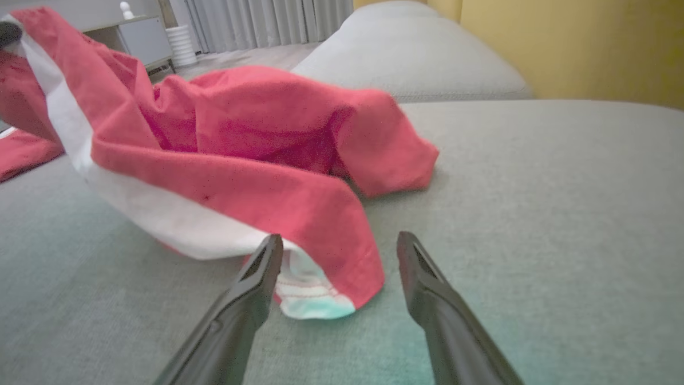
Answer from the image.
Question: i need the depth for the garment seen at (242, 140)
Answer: approx. 17.2 cm

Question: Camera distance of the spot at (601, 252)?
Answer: approx. 15.9 cm

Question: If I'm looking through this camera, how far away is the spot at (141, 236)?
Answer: approx. 20.2 cm

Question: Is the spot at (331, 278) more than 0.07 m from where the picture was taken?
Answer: yep

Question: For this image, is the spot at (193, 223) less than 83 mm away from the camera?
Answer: nope

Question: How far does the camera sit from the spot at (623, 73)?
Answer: approx. 46.2 cm

